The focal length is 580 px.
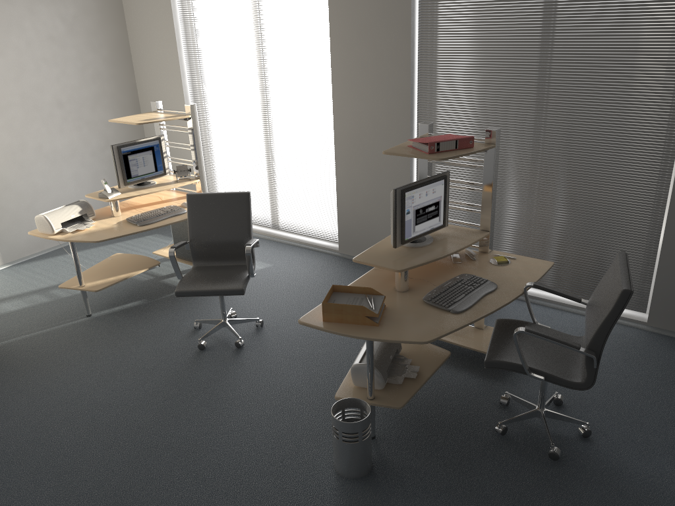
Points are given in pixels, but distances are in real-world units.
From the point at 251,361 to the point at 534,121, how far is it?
2.74 metres

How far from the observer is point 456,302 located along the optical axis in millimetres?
3290

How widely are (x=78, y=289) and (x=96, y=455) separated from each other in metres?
1.81

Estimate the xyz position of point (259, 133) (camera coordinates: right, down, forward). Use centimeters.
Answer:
(-83, -127, 620)

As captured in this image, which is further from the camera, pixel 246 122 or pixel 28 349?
pixel 246 122

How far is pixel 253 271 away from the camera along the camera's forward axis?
4.22 meters

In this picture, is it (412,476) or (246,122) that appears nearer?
(412,476)

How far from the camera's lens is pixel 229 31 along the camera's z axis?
5797 millimetres

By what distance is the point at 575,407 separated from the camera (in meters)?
3.56

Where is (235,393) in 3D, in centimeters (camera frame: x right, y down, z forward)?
(-67, 92, 384)

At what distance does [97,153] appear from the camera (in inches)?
258

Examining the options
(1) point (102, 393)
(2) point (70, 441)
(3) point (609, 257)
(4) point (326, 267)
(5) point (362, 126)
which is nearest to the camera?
(2) point (70, 441)

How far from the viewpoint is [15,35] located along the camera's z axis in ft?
18.4

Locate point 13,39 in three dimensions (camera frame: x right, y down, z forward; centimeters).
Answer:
(-311, -204, 561)

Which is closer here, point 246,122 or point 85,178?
point 246,122

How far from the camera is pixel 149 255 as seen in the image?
19.9 ft

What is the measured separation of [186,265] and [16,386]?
2.09 meters

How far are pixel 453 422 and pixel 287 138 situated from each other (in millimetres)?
3400

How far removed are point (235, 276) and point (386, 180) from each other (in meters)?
1.77

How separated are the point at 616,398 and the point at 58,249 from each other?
557 centimetres

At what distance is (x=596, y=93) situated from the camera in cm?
407

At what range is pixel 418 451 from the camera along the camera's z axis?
327cm

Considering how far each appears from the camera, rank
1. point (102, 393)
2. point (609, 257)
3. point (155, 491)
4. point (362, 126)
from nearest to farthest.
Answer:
1. point (155, 491)
2. point (102, 393)
3. point (609, 257)
4. point (362, 126)
